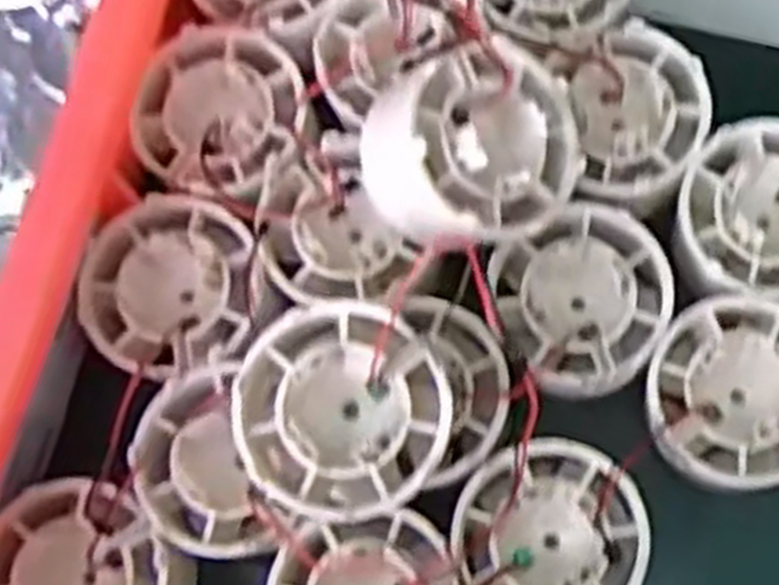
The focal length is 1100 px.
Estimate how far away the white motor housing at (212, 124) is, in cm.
32.6
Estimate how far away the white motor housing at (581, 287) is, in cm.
31.3
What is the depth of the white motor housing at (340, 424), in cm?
27.0
